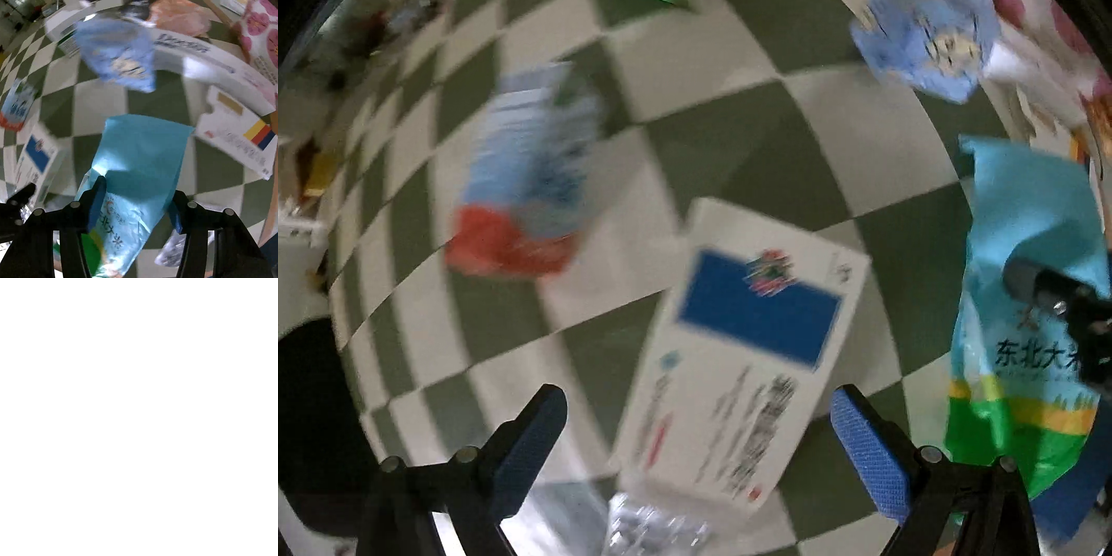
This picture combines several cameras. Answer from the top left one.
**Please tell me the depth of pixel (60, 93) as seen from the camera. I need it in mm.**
167 millimetres.

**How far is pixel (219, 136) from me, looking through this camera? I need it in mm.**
136 millimetres.

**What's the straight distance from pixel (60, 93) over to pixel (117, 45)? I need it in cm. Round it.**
13 centimetres.

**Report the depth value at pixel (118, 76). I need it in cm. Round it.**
14 centimetres.

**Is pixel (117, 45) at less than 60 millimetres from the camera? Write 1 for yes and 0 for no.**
0

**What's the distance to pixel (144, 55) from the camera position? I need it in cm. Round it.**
10 centimetres.

